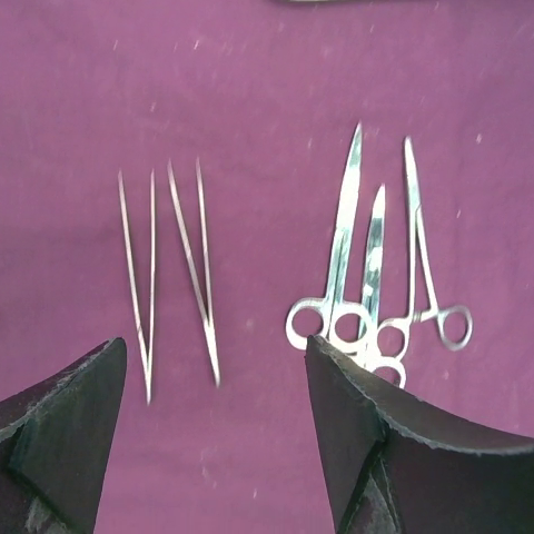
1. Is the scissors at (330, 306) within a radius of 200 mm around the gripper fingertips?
yes
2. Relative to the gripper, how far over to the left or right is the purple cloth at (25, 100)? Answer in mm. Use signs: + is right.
-102
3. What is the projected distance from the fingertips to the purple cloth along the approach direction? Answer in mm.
133
